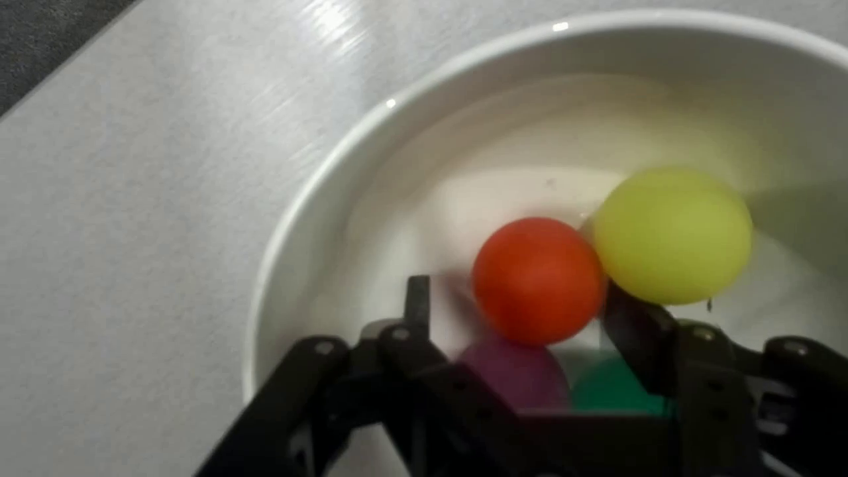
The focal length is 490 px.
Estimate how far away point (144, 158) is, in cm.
19.2
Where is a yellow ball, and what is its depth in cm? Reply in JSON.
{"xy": [672, 217], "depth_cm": 13.6}
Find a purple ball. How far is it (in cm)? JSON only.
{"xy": [519, 370], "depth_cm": 15.1}
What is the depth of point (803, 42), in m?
0.099
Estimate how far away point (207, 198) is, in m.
0.193
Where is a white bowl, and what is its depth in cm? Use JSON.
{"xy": [601, 95], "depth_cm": 15.4}
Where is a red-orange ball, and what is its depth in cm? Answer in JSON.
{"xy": [537, 273], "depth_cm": 14.3}
